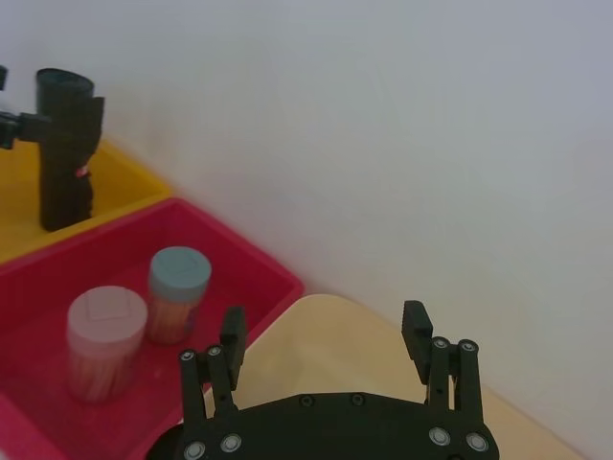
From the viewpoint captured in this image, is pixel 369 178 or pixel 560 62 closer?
pixel 560 62

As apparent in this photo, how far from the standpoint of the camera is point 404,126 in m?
0.31

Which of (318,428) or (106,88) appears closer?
(318,428)

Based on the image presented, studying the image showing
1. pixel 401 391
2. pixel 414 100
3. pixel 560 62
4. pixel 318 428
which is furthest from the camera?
pixel 401 391

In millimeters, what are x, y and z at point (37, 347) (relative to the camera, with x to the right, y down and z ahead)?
(-218, 95, 300)

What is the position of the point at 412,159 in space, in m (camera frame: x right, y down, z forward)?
(0.088, -0.060, 0.318)

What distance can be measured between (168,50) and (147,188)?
0.15 meters

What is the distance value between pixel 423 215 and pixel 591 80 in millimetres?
148

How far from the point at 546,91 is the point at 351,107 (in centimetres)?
14.4

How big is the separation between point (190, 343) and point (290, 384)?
0.10 meters

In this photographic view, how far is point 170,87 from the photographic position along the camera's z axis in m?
0.40

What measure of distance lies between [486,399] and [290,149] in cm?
29.6

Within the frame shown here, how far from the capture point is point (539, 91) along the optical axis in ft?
0.84

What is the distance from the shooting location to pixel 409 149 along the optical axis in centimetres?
31.6

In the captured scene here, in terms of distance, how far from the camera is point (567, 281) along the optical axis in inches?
11.70

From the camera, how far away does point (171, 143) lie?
0.43m

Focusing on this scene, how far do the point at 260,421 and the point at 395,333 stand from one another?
0.897 feet

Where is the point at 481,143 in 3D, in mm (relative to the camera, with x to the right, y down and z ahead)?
(133, -67, 288)

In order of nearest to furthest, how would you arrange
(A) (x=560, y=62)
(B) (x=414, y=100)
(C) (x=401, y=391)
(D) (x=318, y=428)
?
(D) (x=318, y=428)
(A) (x=560, y=62)
(B) (x=414, y=100)
(C) (x=401, y=391)

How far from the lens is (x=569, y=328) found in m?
0.31

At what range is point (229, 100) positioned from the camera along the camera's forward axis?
0.38 metres

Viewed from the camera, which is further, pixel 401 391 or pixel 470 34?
pixel 401 391

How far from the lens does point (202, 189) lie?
1.431ft
